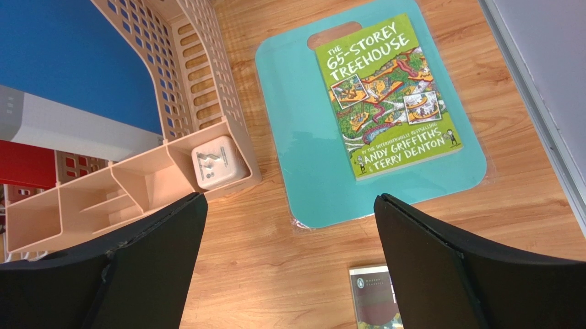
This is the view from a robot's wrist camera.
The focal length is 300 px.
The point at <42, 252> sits 40.1 centimeters from the camera.
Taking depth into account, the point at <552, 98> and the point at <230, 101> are 40.1 centimeters apart.
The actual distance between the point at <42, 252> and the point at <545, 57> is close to 70.5 centimeters.
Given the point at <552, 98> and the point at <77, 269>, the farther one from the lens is the point at <552, 98>.
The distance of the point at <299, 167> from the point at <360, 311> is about 19.1 centimeters.
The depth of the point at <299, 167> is 40.5 centimeters.
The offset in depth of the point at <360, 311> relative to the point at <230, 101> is -7.1 centimeters.
